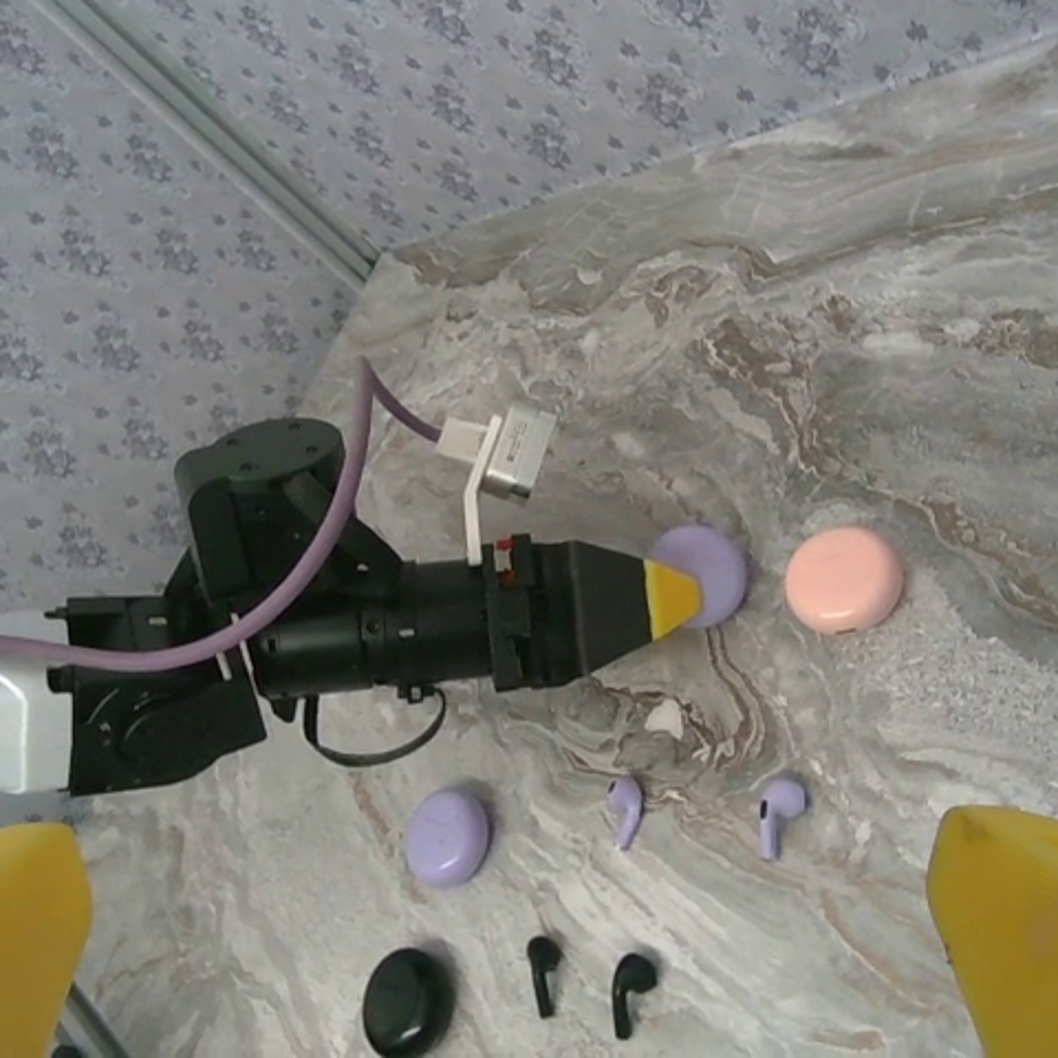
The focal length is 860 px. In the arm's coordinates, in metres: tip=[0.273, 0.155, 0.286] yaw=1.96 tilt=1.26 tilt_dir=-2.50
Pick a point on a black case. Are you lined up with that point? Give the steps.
Black case: pixel (406, 999)
Where the gripper would land, going straight down: below the picture
Gap right in the picture ~ -0.259 m
Gap up in the picture ~ 0.069 m
Picture right, in the arm's axes = (cos(yaw), sin(yaw)) = (cos(1.96), sin(1.96)) = (-0.379, 0.925)
Picture up, in the arm's axes = (-sin(yaw), cos(yaw)) = (-0.925, -0.379)
Move = gap right * picture right + gap up * picture up = -0.259 * (-0.379, 0.925) + 0.069 * (-0.925, -0.379) = (0.034, -0.266) m
Target = tip + move = (0.273, 0.155) + (0.034, -0.266) = (0.307, -0.111) m
Length of the move = sqrt(0.034**2 + (-0.266)**2) = 0.268 m
Lined up (within 0.02 m)? 0.268 >= 0.02, so no
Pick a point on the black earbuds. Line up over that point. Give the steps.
Black earbuds: pixel (545, 973)
Where the gripper would land, going straight down: below the picture
Gap right in the picture ~ -0.183 m
Gap up in the picture ~ 0.070 m
Picture right, in the arm's axes = (cos(yaw), sin(yaw)) = (cos(1.96), sin(1.96)) = (-0.379, 0.925)
Picture up, in the arm's axes = (-sin(yaw), cos(yaw)) = (-0.925, -0.379)
Move = gap right * picture right + gap up * picture up = -0.183 * (-0.379, 0.925) + 0.070 * (-0.925, -0.379) = (0.005, -0.196) m
Target = tip + move = (0.273, 0.155) + (0.005, -0.196) = (0.278, -0.041) m
Length of the move = sqrt(0.005**2 + (-0.196)**2) = 0.196 m
Lined up before moving (within 0.02 m)? 0.196 >= 0.02, so no
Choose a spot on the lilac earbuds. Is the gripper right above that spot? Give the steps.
Lilac earbuds: pixel (624, 810)
Where the gripper would land, going straight down: below the picture
Gap right in the picture ~ -0.134 m
Gap up in the picture ~ 0.131 m
Picture right, in the arm's axes = (cos(yaw), sin(yaw)) = (cos(1.96), sin(1.96)) = (-0.379, 0.925)
Picture up, in the arm's axes = (-sin(yaw), cos(yaw)) = (-0.925, -0.379)
Move = gap right * picture right + gap up * picture up = -0.134 * (-0.379, 0.925) + 0.131 * (-0.925, -0.379) = (-0.070, -0.174) m
Target = tip + move = (0.273, 0.155) + (-0.070, -0.174) = (0.203, -0.019) m
Length of the move = sqrt((-0.070)**2 + (-0.174)**2) = 0.188 m
Lined up (within 0.02 m)? 0.188 >= 0.02, so no
